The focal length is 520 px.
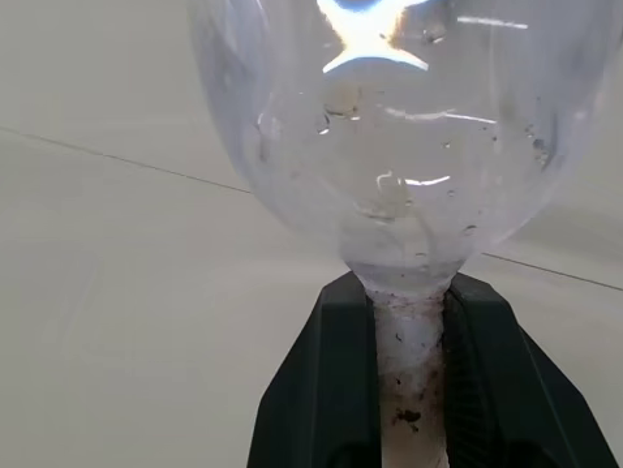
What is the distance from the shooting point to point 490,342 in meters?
0.068

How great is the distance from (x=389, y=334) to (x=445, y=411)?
0.047 ft

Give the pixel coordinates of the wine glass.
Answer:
(405,95)

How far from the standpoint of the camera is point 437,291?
79mm

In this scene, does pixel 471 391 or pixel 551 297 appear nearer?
pixel 471 391

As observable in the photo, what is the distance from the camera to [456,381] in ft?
0.232

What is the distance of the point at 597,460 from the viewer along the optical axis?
0.190ft

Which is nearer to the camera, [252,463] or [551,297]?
[252,463]

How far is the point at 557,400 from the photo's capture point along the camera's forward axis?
6.2 centimetres

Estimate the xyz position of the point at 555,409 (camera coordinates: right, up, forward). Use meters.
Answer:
(0.031, -0.022, 0.061)

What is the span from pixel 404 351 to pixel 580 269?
148 millimetres

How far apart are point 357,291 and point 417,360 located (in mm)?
14

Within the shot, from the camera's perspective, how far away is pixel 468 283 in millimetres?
80

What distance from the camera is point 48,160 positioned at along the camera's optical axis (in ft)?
0.810

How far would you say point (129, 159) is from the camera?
247 mm

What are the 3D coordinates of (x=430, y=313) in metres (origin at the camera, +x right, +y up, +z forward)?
(0.019, -0.012, 0.079)
